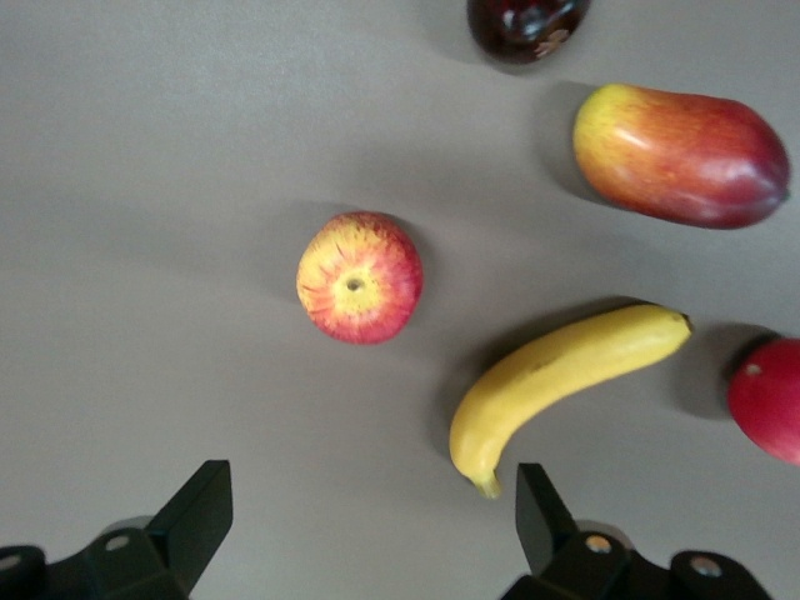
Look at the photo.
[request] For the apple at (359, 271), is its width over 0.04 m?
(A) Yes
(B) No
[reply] A
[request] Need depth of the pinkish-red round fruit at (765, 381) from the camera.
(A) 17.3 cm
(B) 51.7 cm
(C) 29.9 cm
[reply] C
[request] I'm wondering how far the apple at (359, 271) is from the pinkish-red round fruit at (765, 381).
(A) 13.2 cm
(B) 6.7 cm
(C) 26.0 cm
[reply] C
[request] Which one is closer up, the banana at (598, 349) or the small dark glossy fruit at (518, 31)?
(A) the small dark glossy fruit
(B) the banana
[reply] A
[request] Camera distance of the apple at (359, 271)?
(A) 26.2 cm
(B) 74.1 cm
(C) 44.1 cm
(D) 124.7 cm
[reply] A
